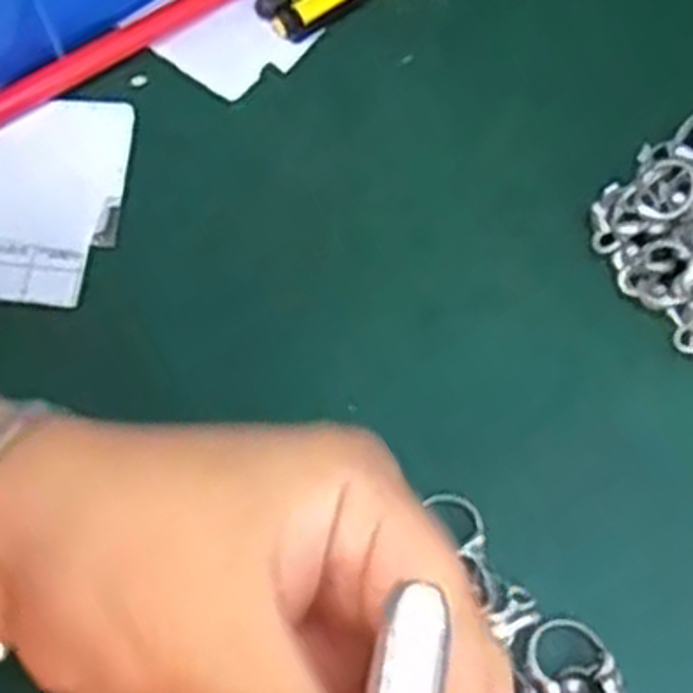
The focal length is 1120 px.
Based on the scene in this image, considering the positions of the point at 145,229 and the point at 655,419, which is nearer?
the point at 655,419

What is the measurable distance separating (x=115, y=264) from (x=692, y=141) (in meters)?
0.19

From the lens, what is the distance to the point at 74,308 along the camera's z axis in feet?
1.18

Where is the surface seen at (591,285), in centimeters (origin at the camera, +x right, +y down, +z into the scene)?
(7.6, -1.8, 35.2)

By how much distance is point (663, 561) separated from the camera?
1.060 feet

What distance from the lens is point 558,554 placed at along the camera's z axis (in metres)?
0.32

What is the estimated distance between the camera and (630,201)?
0.35 metres

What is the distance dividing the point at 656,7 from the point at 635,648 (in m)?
0.22

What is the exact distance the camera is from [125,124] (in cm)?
38.4

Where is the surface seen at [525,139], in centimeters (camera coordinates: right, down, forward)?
(5.9, -6.7, 37.6)

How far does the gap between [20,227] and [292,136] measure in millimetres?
94

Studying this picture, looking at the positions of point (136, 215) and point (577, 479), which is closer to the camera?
point (577, 479)

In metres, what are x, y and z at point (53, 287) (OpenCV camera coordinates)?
(-0.094, -0.018, 0.362)

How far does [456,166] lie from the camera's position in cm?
36.9

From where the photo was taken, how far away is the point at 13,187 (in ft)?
1.23

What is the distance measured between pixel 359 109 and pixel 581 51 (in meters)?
0.08

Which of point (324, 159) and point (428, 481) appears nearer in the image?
point (428, 481)

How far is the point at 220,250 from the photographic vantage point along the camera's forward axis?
0.36 metres

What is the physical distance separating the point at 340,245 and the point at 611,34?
0.400 ft

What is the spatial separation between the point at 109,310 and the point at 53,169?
5.5cm

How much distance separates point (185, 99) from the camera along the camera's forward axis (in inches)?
15.34
